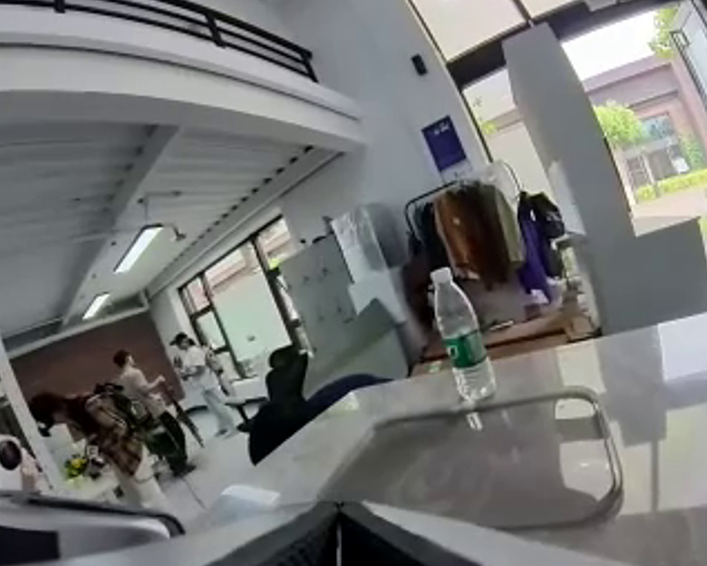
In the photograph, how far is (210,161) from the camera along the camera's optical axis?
3.15 meters

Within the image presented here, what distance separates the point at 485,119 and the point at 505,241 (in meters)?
1.47

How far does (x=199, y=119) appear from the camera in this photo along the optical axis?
2.04m

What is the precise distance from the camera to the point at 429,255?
2.98 m

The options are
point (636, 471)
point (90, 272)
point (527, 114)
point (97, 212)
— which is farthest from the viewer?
point (90, 272)

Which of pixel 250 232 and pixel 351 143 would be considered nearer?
pixel 351 143

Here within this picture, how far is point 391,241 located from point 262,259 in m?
2.22

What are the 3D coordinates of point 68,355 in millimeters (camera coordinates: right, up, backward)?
(-4400, -981, -4106)

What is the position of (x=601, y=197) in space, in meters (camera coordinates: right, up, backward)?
(1.206, 0.452, -1.450)

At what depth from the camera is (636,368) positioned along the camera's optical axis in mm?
411

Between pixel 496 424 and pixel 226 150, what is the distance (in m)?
3.37

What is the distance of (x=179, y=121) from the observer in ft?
6.38

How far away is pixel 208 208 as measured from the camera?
4.19 m

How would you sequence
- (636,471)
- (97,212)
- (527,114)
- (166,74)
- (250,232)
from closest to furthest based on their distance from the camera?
(636,471) → (166,74) → (527,114) → (97,212) → (250,232)

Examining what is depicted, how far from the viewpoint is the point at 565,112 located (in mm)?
1470

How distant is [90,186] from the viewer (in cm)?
241.9

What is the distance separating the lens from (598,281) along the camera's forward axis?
153.0 centimetres

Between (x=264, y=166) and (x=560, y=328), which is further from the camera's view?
(x=264, y=166)

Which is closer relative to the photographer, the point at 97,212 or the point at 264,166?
the point at 97,212

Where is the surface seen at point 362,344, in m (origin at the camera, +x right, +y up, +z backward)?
(0.093, -0.620, -3.362)

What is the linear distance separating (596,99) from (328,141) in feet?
8.78

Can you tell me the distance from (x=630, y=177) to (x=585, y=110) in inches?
80.83

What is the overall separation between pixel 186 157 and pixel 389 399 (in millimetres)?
3055
